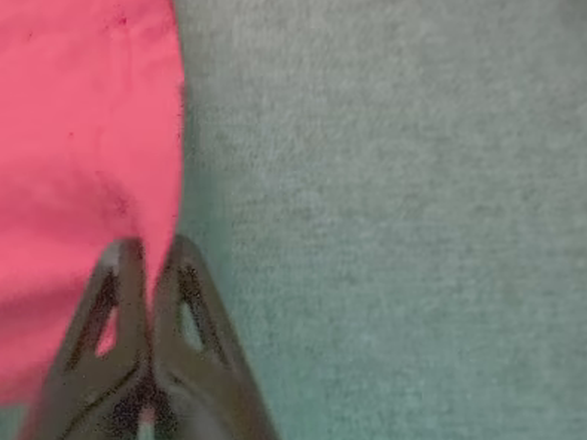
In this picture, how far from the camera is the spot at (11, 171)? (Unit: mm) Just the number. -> 134
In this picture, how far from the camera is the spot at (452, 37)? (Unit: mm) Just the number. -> 174
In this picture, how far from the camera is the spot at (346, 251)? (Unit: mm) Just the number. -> 157
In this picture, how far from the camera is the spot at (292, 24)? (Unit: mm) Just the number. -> 173
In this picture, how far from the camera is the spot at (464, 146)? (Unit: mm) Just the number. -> 165
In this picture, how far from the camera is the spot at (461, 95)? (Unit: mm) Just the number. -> 169
